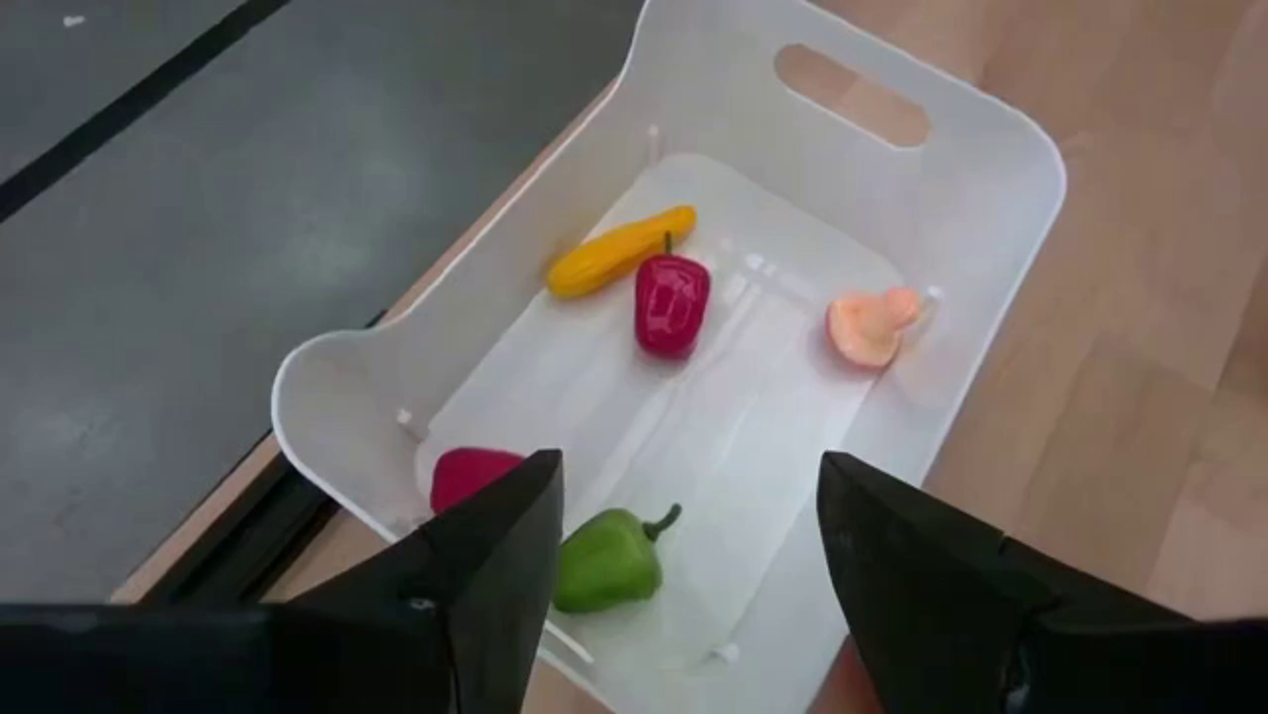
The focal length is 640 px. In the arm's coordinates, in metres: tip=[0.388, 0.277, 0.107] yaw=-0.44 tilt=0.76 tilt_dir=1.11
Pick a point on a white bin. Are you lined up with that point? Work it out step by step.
White bin: pixel (991, 219)
Where the gripper would land if it went straight down: (664, 557)
Error right in the picture: about 0.103 m
Error up in the picture: about 0.096 m
Picture right, in the arm's axes = (cos(yaw), sin(yaw)) = (cos(-0.44), sin(-0.44)) = (0.905, -0.426)
Picture up, in the arm's axes = (-sin(yaw), cos(yaw)) = (0.426, 0.905)
Move = error right * picture right + error up * picture up = 0.103 * (0.905, -0.426) + 0.096 * (0.426, 0.905) = (0.134, 0.043) m
Goal = tip + move = (0.388, 0.277) + (0.134, 0.043) = (0.522, 0.320) m
Distance to move = sqrt(0.134^2 + 0.043^2) = 0.141 m
Lined up (within 0.02 m)? 0.141 >= 0.02, so no
